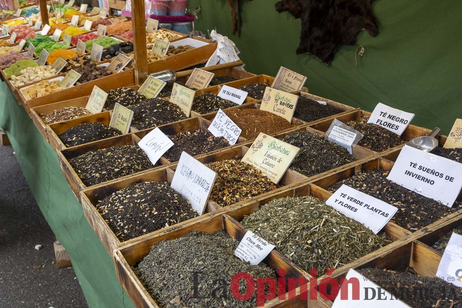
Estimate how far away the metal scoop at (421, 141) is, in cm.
174.3
